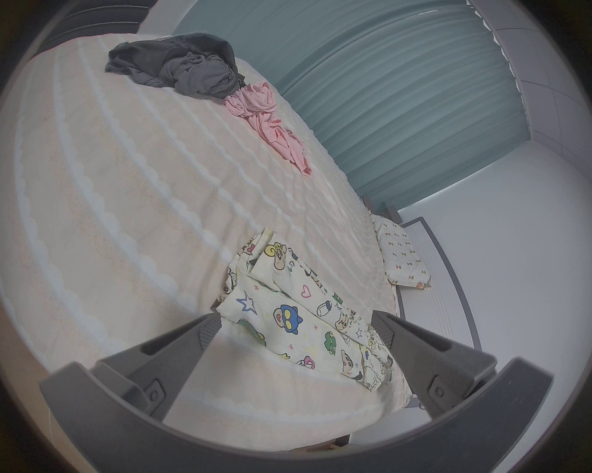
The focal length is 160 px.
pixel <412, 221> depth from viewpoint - 1357mm
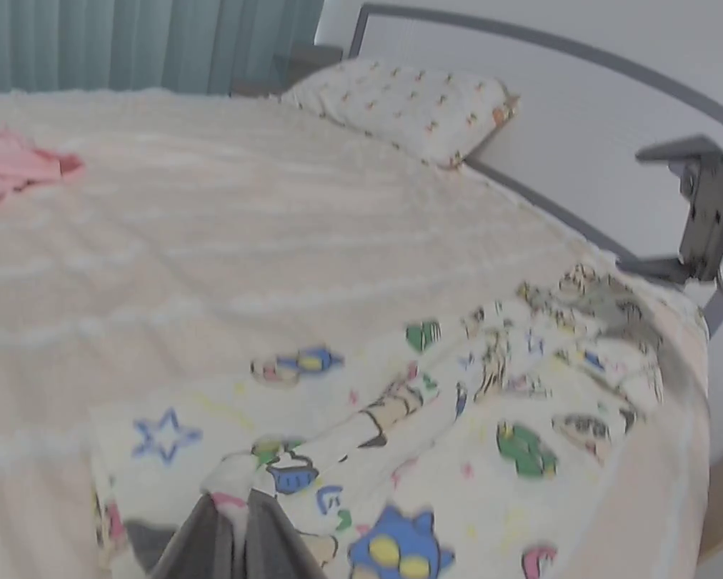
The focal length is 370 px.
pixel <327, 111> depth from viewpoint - 1086mm
